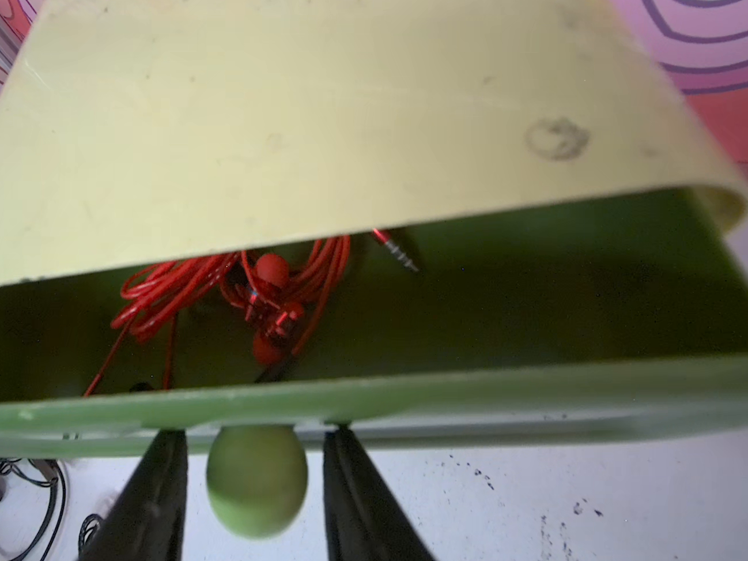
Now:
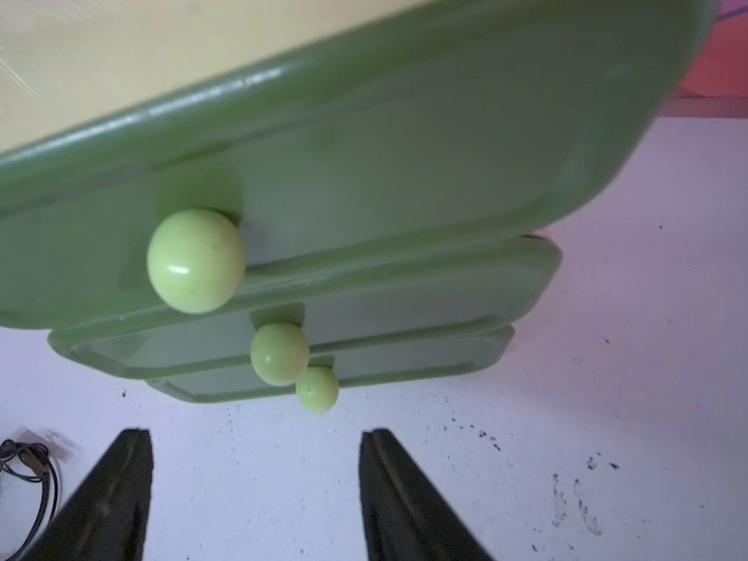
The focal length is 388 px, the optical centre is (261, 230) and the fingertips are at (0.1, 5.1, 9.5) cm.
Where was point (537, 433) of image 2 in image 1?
[529, 475]
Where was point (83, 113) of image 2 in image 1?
[170, 243]
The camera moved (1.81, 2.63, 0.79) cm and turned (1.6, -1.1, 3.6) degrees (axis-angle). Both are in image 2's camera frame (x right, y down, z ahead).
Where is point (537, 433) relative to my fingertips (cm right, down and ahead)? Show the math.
Same point in image 1: (529, 475)
Lens distortion: small, but non-square pixels can throw off triangulation
Depth by eye ≈ 20.8 cm
Right of the camera ≈ 14.9 cm
Down from the camera ≈ 10.2 cm
From the fingertips = (right, down, depth) - fingertips = (14.9, 10.2, 20.8) - (0.1, 5.1, 9.5) = (14.8, 5.1, 11.3) cm
Between the fingers? no
